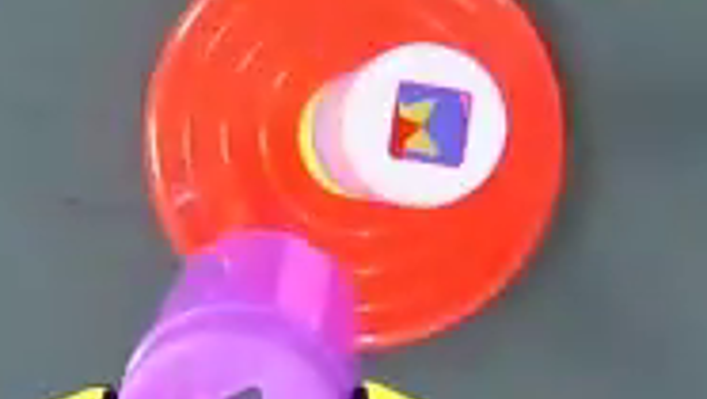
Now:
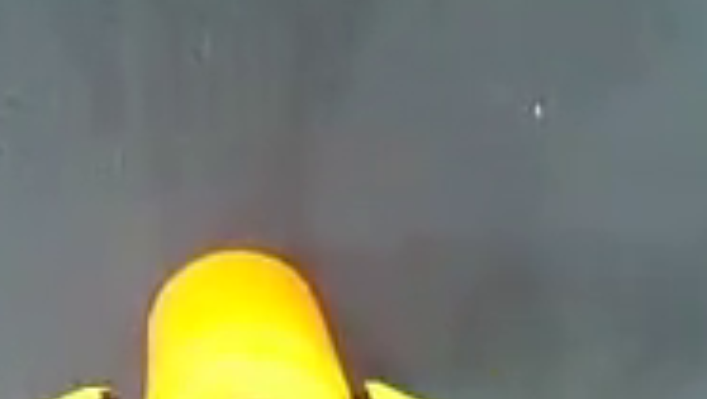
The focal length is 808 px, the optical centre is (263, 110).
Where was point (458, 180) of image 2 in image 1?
out of view
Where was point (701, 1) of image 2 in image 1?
out of view
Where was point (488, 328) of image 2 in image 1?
out of view
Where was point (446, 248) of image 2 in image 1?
out of view
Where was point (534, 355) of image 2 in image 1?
out of view
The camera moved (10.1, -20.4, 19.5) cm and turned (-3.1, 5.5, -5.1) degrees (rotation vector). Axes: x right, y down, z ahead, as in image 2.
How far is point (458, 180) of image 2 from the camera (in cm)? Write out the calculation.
In image 1: out of view, so can't triangulate
Depth by eye ≈ 14.5 cm
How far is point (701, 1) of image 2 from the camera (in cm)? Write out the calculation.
In image 1: out of view, so can't triangulate
Depth by eye ≈ 14.7 cm
